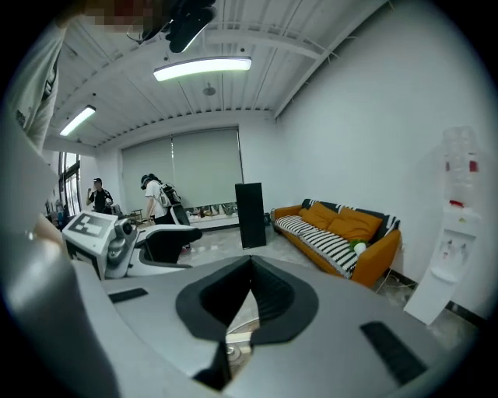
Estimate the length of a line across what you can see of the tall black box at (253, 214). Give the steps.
Physical size ≈ 39.3 cm
Edges: (238, 216), (263, 214)
Apparent size = sqrt((263 - 238)^2 + (216 - 214)^2) = 25 px
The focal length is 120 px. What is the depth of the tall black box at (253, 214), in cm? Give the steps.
Distance = focal length * physical size / apparent size = 120 * 39.3 / 25 = 188.6 cm
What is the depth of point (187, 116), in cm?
240.7
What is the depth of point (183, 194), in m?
2.830
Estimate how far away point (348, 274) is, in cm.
64.1
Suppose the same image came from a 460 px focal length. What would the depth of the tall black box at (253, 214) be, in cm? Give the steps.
Distance = focal length * physical size / apparent size = 460 * 39.3 / 25 = 723.1 cm
